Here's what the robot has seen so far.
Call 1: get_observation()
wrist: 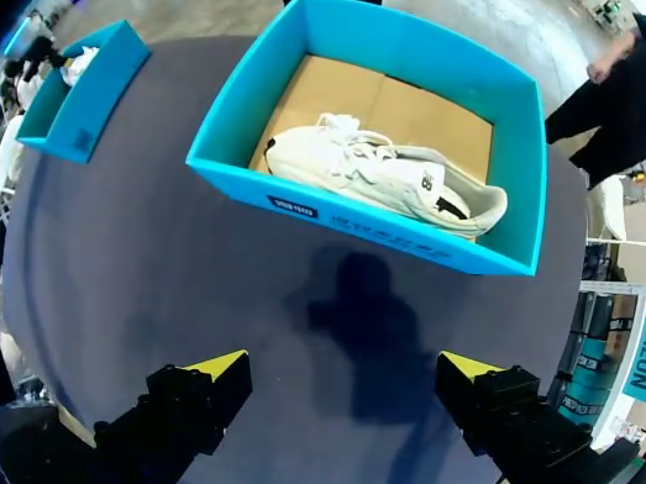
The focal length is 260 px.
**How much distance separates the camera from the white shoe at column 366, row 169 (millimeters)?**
252

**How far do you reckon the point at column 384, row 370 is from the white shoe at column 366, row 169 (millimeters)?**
271

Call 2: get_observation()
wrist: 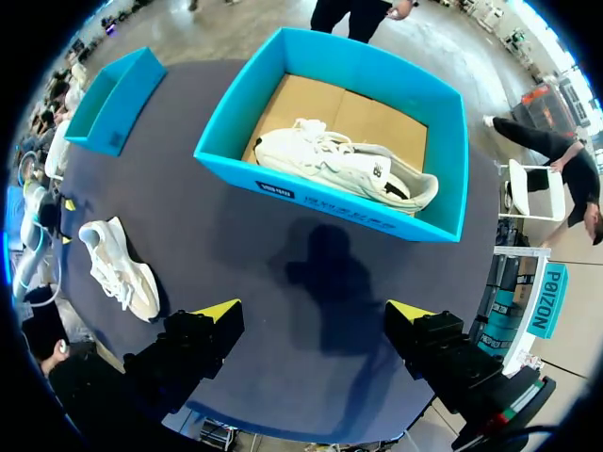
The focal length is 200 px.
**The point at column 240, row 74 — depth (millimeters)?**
206

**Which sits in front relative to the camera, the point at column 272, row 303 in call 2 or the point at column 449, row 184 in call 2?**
point at column 449, row 184 in call 2

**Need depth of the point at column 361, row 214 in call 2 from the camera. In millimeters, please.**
266

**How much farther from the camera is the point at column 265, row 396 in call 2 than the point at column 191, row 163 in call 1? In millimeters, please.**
114

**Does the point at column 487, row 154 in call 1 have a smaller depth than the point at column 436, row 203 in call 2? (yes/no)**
No.

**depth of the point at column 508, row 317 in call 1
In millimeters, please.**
335

